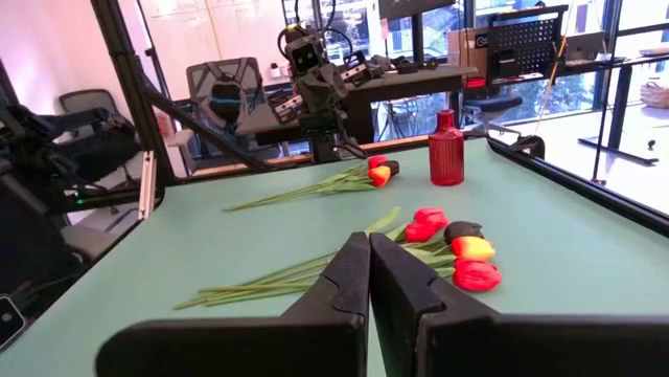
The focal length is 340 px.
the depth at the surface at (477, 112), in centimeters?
342.3 cm
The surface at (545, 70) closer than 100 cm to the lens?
no
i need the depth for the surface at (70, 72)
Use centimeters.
314.6 cm
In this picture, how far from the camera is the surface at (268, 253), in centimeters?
46.4 cm
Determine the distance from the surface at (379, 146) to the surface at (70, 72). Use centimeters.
364.3 cm
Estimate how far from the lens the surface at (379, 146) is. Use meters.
0.832 m
